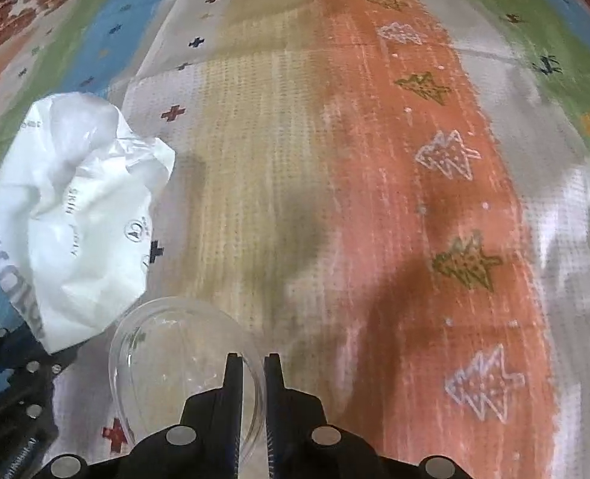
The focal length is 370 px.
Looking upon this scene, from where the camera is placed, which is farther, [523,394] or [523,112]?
[523,112]

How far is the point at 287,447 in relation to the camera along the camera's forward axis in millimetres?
73

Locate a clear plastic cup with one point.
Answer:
[182, 365]

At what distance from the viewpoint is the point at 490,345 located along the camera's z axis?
16.3cm

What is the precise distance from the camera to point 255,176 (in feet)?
0.751

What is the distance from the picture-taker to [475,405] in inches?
5.92

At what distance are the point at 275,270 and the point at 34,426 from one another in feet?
0.471

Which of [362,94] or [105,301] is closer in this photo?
[105,301]

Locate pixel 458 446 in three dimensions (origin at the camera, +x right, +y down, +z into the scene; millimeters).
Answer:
(80, 93, 142)

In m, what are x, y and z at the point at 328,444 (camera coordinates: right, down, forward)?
(0.008, 0.044, 0.072)

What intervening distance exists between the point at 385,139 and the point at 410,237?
7.0 cm

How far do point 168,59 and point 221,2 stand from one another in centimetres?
12.1

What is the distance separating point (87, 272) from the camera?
0.132 meters

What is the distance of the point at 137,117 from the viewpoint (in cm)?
28.2

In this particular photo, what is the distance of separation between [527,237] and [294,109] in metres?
0.173

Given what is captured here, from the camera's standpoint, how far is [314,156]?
22.9 centimetres

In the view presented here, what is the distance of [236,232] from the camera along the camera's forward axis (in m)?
0.214
